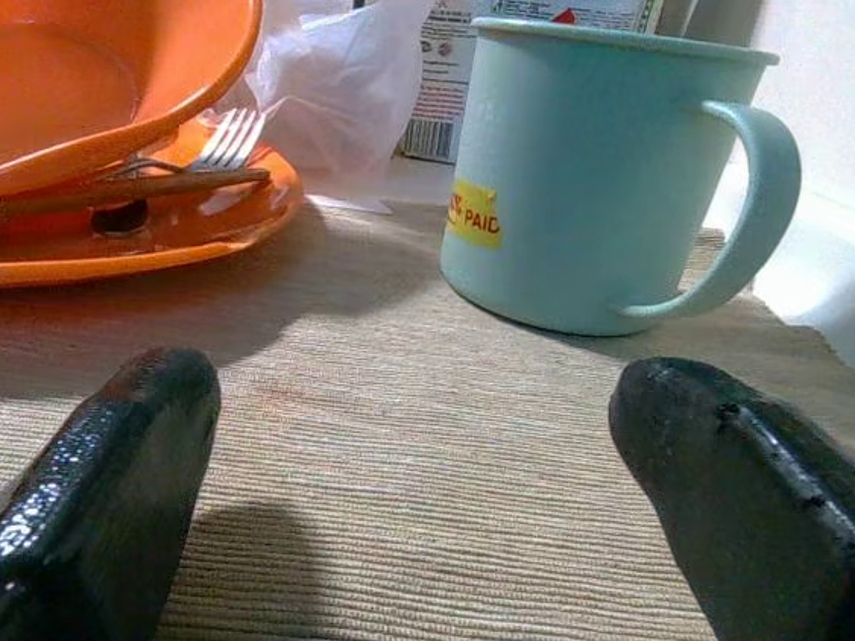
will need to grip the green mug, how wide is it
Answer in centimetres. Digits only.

9.1

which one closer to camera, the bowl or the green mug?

green mug

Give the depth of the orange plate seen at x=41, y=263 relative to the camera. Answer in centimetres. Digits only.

13.3

